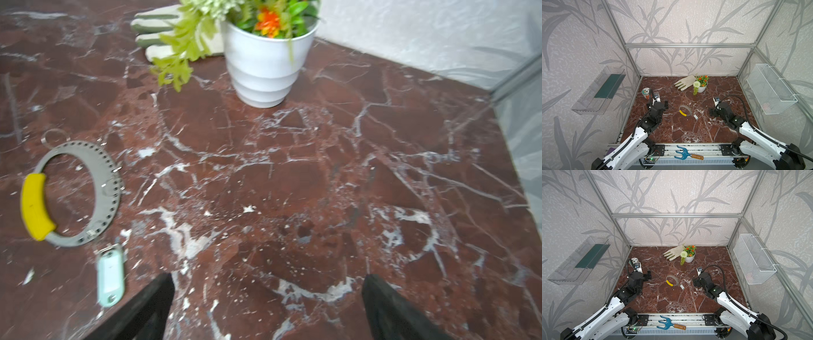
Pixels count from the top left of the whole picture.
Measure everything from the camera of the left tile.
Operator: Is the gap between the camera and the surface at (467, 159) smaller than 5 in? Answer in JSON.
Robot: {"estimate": false}
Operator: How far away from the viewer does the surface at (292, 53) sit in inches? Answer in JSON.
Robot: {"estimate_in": 8.8}
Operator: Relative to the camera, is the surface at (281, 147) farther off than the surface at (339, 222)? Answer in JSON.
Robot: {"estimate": true}
